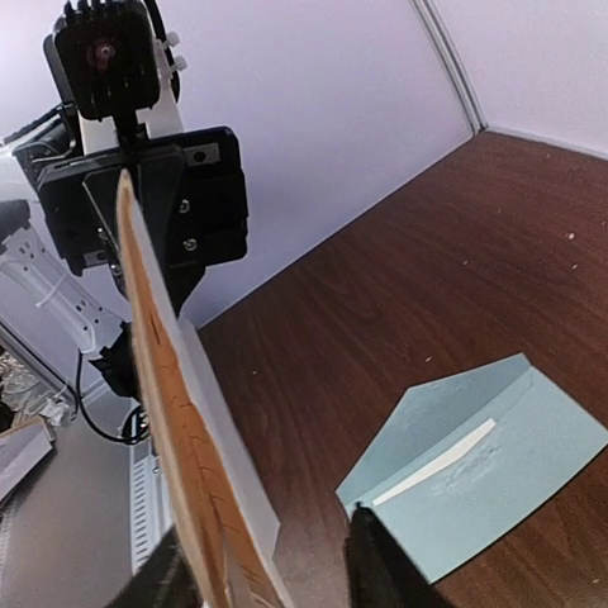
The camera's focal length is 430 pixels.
Right now, the light blue envelope is 30.4cm from the gripper tips.
